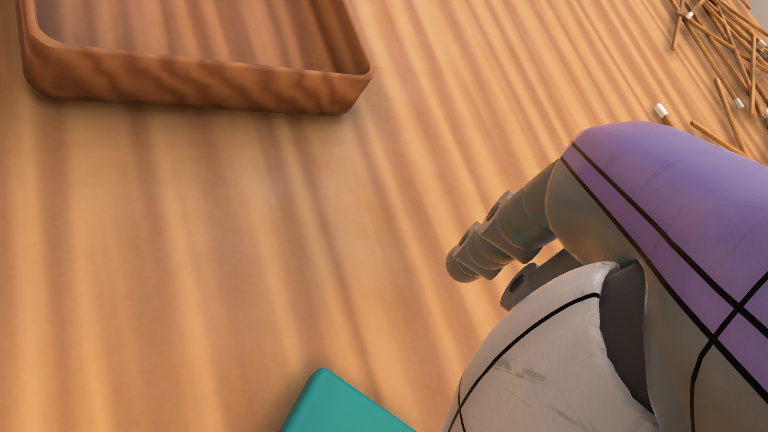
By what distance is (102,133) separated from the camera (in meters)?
0.23

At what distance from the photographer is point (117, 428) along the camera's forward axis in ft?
0.60

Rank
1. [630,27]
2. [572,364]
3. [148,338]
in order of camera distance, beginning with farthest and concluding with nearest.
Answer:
[630,27]
[148,338]
[572,364]

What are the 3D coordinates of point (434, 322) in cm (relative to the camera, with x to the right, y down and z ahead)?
(2.2, 4.5, 26.5)

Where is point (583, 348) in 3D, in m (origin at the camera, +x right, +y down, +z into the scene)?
(0.027, 0.018, 0.084)

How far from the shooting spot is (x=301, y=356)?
0.23 m

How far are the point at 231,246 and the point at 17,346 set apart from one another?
0.08 meters

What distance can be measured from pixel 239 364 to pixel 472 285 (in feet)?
0.39

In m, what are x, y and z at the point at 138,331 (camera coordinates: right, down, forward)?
(-0.080, 0.038, 0.202)

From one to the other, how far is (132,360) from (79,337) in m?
0.02

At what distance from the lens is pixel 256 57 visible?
0.29 meters

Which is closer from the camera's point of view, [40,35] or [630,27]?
[40,35]

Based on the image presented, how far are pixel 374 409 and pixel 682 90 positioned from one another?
44.4cm

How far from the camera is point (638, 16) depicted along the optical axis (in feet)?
1.88

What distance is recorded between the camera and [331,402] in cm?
20.9

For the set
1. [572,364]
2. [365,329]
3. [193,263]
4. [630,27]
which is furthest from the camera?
[630,27]

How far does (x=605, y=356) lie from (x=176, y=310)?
0.538ft

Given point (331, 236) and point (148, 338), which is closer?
point (148, 338)

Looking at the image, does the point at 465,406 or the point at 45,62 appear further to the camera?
the point at 45,62

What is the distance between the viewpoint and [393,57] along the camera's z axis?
1.150 feet

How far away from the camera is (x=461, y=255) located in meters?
0.20

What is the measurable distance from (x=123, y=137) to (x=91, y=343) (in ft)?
0.27

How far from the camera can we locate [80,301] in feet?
0.65
